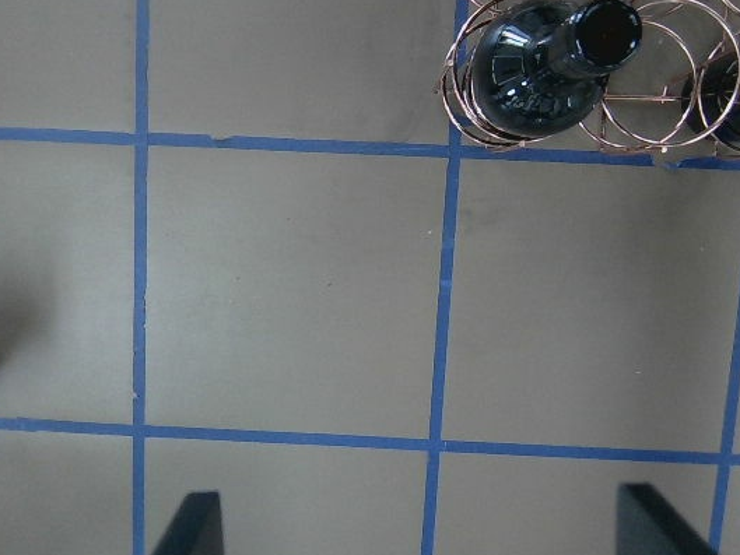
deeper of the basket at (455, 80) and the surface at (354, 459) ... The surface at (354, 459).
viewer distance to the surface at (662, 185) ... 50.2 centimeters.
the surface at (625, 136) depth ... 49.6 centimeters.
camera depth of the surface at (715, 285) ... 51.3 centimeters.
